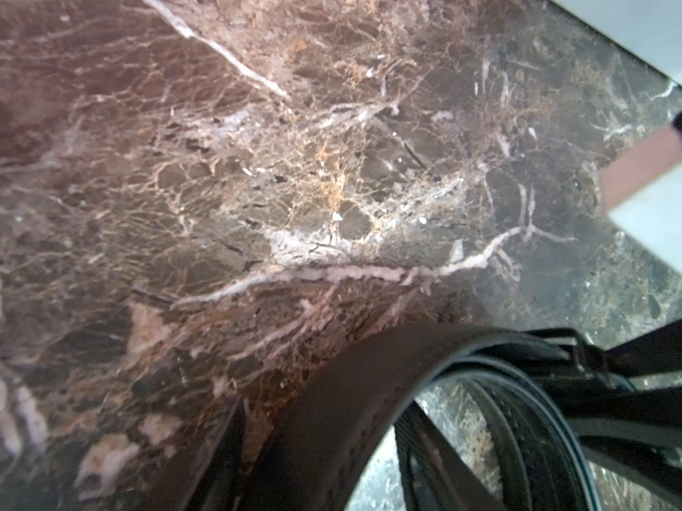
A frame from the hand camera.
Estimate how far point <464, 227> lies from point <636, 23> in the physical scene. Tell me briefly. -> distance from point <636, 23> to point <464, 227> is roughly 9.5in
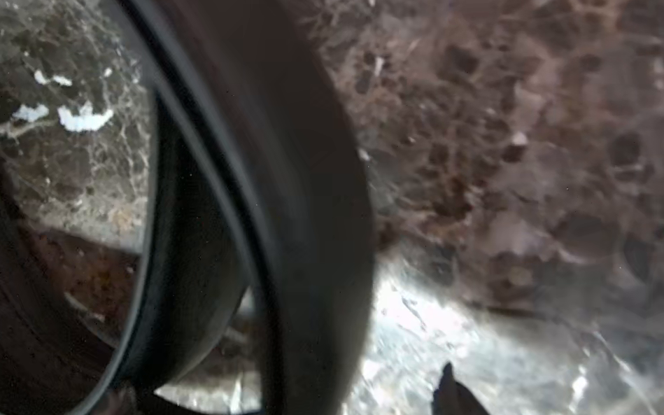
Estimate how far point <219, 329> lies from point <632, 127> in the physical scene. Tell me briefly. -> distance from point <632, 127> to point <219, 329> is roughly 4.3in
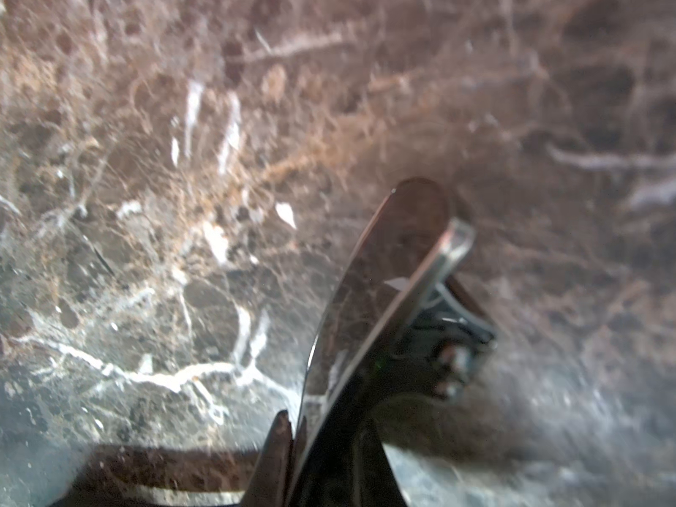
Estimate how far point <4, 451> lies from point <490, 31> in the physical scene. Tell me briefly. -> distance from point <490, 31> to point <4, 451> is roughly 14.2in
